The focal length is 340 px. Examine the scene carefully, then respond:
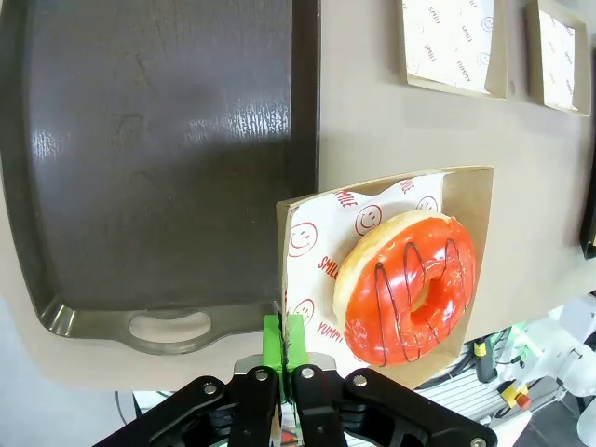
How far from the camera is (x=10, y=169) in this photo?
0.729ft

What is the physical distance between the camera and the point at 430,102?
1.008ft

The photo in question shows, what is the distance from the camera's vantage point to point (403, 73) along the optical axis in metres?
0.287

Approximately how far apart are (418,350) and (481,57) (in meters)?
0.313

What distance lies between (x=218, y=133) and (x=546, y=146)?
415mm

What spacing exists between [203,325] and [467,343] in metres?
0.611

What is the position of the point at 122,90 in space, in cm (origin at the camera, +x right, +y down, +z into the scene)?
(-14.7, -11.5, 24.0)

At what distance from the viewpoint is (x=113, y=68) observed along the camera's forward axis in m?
0.232

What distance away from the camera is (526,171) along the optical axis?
0.364m

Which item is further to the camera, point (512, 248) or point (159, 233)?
point (512, 248)

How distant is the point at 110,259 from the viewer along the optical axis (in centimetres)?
28.5

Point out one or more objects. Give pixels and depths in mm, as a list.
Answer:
- paper-lined cardboard box [372, 196]: 148 mm
- glossy red donut [409, 283]: 155 mm

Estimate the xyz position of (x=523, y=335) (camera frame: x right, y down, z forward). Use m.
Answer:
(0.564, 0.269, 0.678)

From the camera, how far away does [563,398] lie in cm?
263.7

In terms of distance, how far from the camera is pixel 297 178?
299 mm

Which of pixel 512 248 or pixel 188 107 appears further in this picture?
pixel 512 248

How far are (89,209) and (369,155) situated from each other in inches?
10.47

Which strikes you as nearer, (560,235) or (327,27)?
(327,27)
